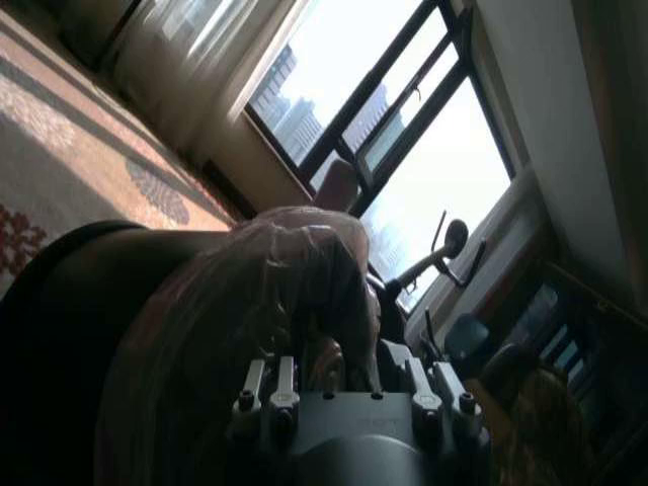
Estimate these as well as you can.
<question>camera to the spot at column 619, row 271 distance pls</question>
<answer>About 128.9 in.</answer>
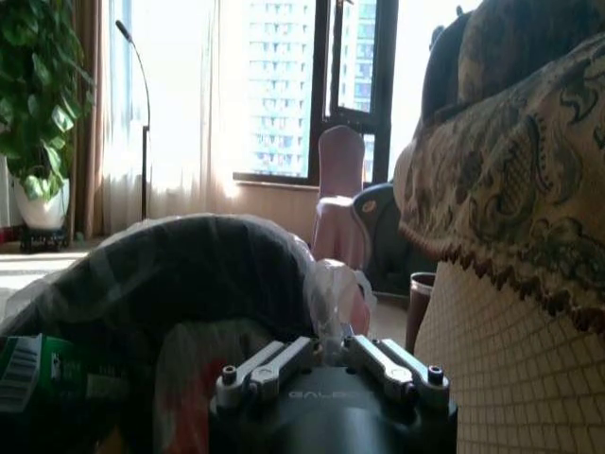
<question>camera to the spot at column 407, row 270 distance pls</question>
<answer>About 73.7 in.</answer>
